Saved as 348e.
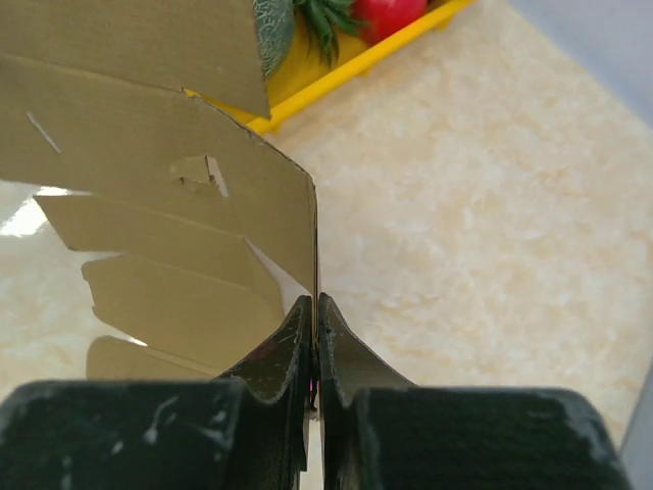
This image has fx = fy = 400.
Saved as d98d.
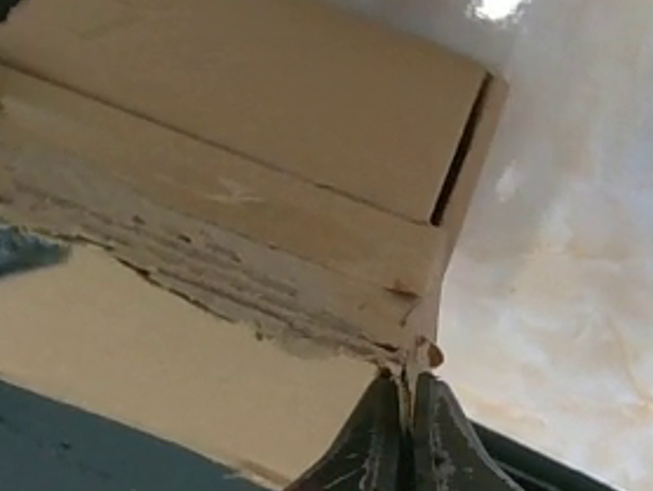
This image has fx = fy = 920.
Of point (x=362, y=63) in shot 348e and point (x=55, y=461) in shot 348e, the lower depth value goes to point (x=55, y=461) in shot 348e.
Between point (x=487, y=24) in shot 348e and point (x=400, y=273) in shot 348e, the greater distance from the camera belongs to point (x=487, y=24) in shot 348e.
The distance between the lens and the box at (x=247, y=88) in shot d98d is 7.5 inches.
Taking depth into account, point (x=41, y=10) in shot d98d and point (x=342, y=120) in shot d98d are 2.5 inches apart.
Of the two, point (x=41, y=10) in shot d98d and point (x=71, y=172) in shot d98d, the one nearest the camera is point (x=71, y=172) in shot d98d.
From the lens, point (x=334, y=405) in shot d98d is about 6.7 inches away.
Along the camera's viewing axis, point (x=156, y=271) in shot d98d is 5.1 inches out.
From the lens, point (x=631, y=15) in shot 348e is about 18.5 inches away.
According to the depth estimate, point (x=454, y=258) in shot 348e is 17.4 inches from the camera.
